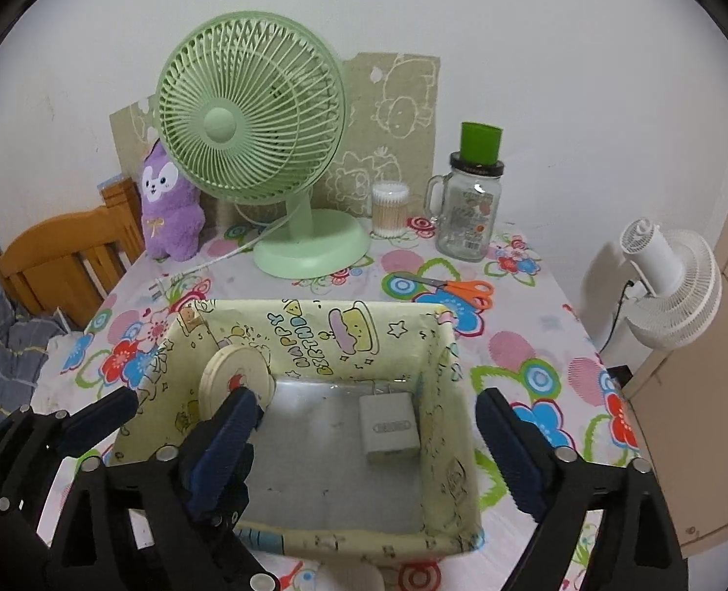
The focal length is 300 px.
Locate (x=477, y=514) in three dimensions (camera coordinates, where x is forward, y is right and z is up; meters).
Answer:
(0.097, 0.049, -0.093)

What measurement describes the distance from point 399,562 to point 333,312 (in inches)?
6.09

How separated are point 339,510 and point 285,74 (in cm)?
33.4

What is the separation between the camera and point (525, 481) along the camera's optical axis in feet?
0.21

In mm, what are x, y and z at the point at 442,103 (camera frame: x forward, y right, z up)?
(394, 123, 304)

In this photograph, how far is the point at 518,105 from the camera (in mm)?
380

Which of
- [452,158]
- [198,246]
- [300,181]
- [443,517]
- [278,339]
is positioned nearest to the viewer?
[443,517]

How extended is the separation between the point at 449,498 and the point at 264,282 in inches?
13.15

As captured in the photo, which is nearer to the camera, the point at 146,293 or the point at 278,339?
the point at 278,339

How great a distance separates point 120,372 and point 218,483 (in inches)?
12.29

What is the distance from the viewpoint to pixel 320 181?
484 mm

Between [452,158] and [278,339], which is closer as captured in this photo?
[278,339]

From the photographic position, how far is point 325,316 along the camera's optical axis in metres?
0.20

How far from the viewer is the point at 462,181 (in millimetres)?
342

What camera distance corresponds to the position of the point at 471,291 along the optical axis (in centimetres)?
35.6

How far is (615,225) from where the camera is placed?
50.9 cm

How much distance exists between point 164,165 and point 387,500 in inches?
20.69

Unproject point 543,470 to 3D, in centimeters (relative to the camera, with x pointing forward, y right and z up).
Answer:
(6.0, 4.8, -4.6)

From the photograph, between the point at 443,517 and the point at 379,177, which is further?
the point at 379,177

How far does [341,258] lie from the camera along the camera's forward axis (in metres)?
0.40

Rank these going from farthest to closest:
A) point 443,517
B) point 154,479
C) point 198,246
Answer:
point 198,246
point 443,517
point 154,479

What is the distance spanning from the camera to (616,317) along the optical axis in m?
0.48

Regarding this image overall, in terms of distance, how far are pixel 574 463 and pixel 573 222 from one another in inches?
25.00
